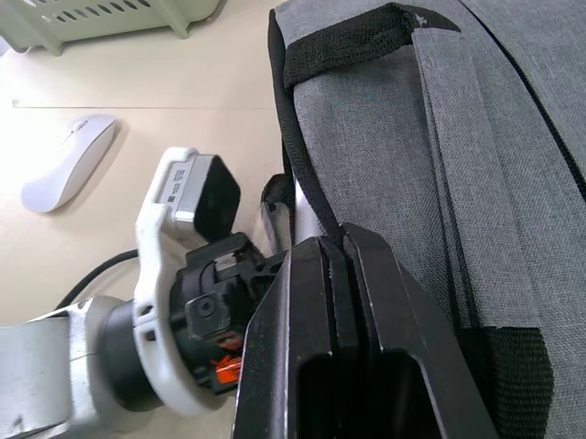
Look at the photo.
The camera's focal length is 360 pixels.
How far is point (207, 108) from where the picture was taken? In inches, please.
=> As far as I can tell, point (207, 108) is 12.7 in from the camera.
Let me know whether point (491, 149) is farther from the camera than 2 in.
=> Yes
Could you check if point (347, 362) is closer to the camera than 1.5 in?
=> No
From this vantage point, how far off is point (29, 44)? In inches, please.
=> Point (29, 44) is at a depth of 19.3 in.
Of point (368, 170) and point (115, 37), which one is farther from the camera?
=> When point (115, 37) and point (368, 170) are compared by camera distance, the farther is point (115, 37).
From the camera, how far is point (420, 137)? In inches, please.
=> Point (420, 137) lies at roughly 4.6 in from the camera.
